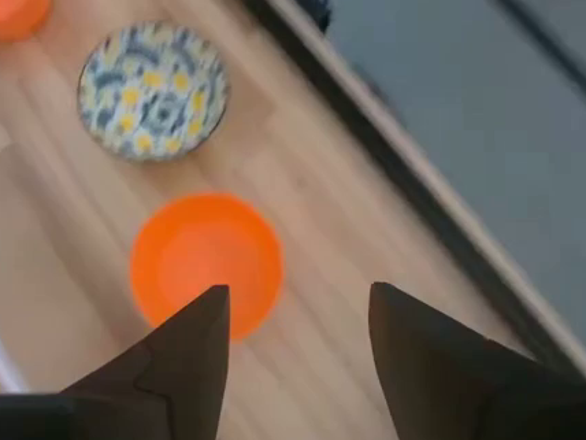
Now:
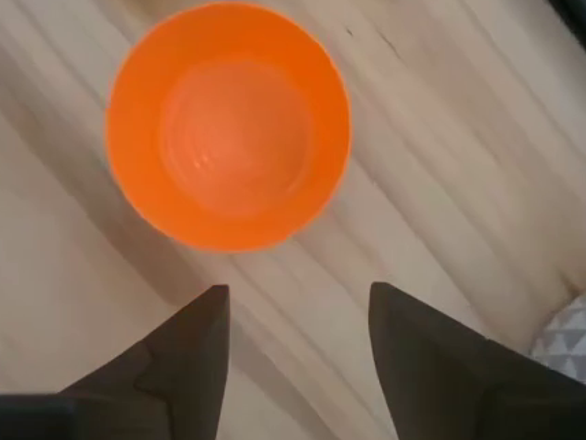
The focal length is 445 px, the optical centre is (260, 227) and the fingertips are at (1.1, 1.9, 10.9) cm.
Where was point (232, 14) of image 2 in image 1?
[217, 201]
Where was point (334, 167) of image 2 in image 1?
[273, 287]
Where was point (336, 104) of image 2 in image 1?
[272, 249]
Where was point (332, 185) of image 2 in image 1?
[272, 298]
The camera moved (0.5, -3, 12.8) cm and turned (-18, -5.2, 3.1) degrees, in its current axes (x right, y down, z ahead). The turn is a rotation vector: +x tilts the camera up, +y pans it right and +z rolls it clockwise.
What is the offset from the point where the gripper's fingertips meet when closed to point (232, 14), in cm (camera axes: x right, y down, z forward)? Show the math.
Match in image 1: (217, 201)
Lens distortion: small
Corrected for the turn = (217, 201) rotated by (18, 5.2, -3.1) degrees = (251, 55)
Disparity in y = 55 − 14 = 41 px
Pixels from centre = 55 − 227 = -172 px
Depth = (focal length × move down − pixels from centre × move ahead) / disparity = (445 × (-3) − (-172) × 12.8) / 41 = (-1335 − (-2201.6)) / 41 = 866.6 / 41 = 21.1 cm
Right of the camera = (x − centre x) × depth / focal length = (232 − 260) × 21.1 / 445 = -1.3 cm
Down from the camera = (y − centre y) × depth / focal length = (14 − 227) × 21.1 / 445 = -10.1 cm
Offset = (right, down, depth) − fingertips = (-1.3, -10.1, 21.1) − (1.1, 1.9, 10.9) = (-2.4, -12.0, 10.2) cm
Between the fingers? no
